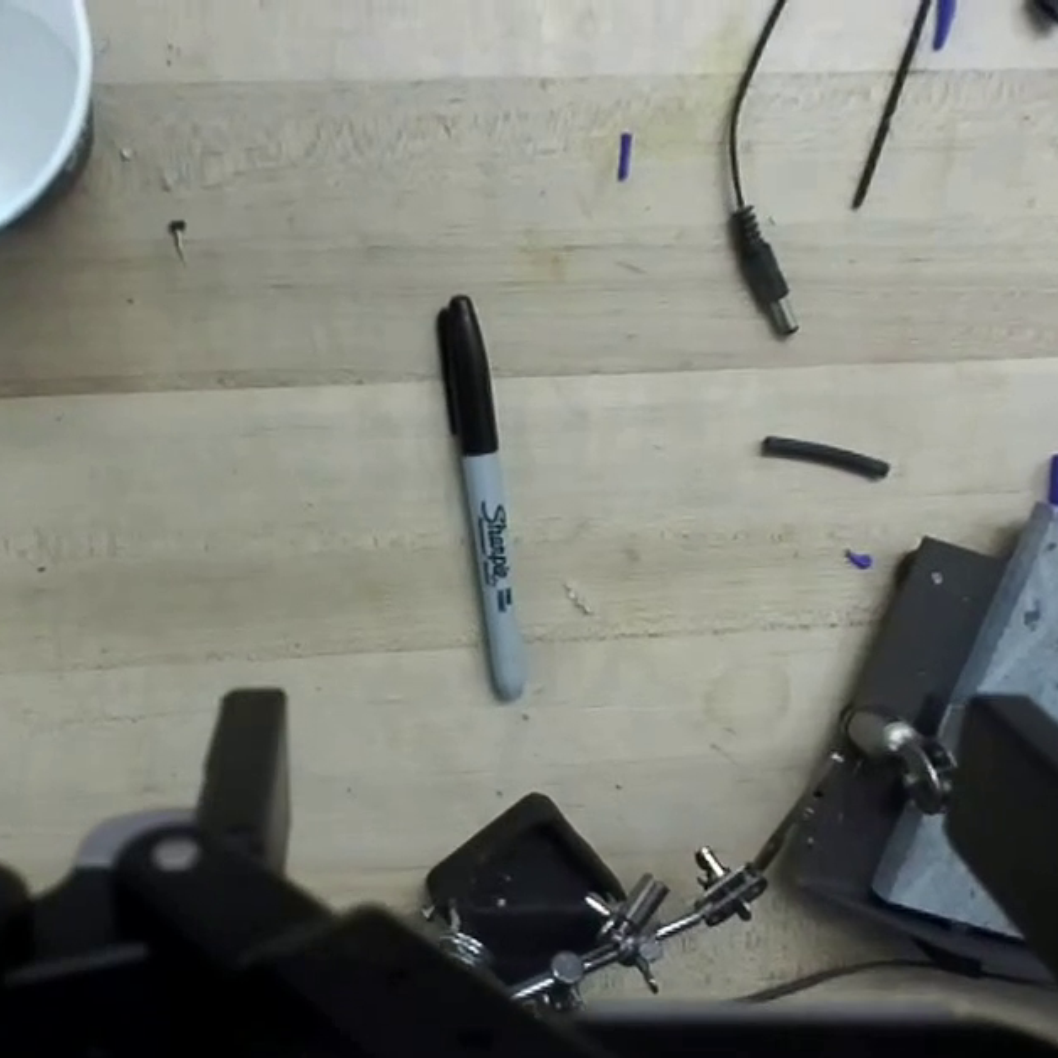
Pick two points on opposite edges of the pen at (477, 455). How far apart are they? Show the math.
True size ≈ 13.6 cm
Edges: (455, 297), (512, 699)
Size in the image = √((512 - 455)² + (699 - 297)²) = 406 px
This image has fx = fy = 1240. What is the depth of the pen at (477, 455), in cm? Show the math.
Distance from the camera = focal length × true size / size in the image = 1240 × 13.6 / 406 = 41.5 cm
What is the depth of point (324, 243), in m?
0.393
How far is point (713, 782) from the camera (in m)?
0.449
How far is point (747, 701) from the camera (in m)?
0.443
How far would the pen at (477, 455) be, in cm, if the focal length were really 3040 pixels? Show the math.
Distance from the camera = focal length × true size / size in the image = 3040 × 13.6 / 406 = 101.8 cm
